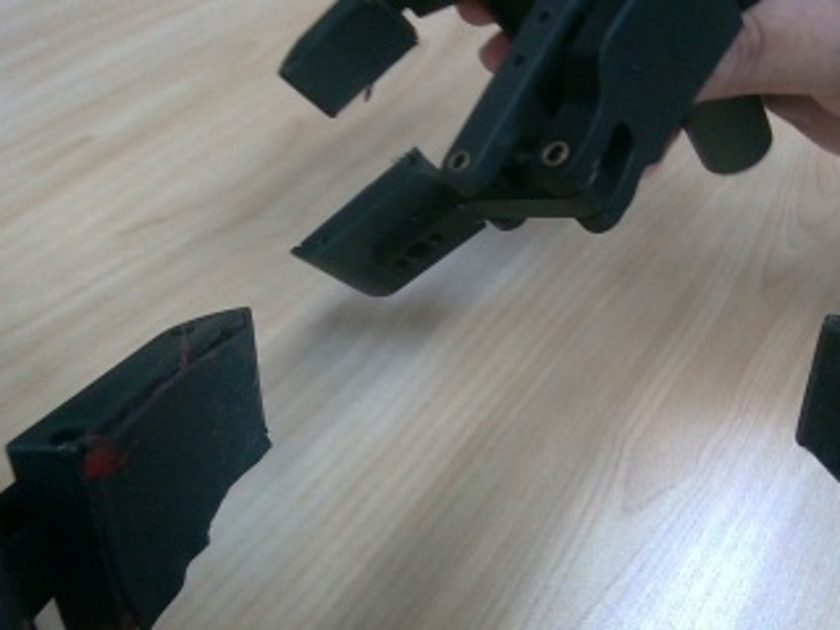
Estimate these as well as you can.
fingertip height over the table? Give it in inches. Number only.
4.0
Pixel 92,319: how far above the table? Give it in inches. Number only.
0.0
